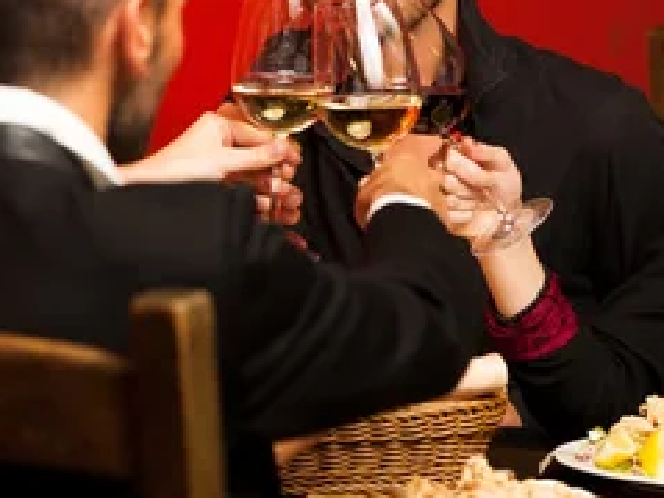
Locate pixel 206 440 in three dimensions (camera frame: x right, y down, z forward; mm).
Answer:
(-78, 120, 1521)

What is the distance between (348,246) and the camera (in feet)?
10.8

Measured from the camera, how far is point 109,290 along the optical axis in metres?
1.67

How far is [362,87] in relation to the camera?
7.04 ft

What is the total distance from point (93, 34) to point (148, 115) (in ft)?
0.30

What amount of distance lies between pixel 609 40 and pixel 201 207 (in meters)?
3.43

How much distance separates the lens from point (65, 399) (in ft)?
5.08

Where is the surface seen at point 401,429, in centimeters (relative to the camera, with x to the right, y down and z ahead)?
(6, 16, 210)

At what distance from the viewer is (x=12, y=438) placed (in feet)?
5.16

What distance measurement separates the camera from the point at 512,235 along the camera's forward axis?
2484 mm

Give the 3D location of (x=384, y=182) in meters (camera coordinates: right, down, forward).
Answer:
(0.05, -0.06, 2.10)

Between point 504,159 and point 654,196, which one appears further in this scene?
point 654,196

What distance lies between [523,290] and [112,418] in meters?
1.18

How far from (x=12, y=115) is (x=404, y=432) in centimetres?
52

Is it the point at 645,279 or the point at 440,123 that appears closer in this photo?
the point at 440,123

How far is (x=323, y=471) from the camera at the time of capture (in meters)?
2.11

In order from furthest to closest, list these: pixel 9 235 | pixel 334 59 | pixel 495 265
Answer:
pixel 495 265
pixel 334 59
pixel 9 235

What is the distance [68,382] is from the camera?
1.55 metres

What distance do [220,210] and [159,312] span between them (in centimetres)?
23

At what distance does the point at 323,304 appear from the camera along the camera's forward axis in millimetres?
1748

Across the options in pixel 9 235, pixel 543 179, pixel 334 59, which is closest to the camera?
pixel 9 235

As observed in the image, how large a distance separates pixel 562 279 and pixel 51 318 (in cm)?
171

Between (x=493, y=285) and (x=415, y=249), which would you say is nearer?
(x=415, y=249)
